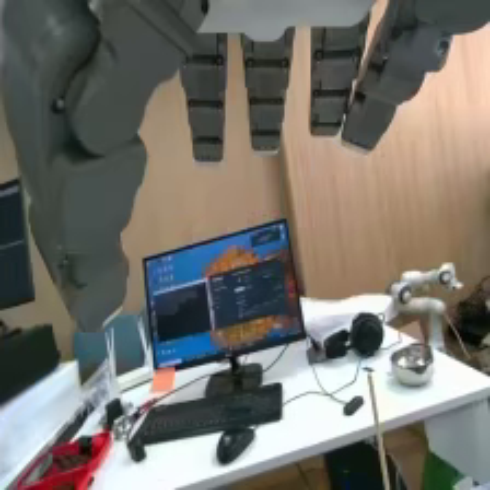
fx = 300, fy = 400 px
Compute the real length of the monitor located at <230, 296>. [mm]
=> Probably 527mm.
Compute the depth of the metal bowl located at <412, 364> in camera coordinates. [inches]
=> 30.7in.
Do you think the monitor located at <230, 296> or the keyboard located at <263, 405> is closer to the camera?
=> The keyboard sits closer.
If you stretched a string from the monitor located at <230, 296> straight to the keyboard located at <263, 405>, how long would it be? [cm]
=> ~31.2cm
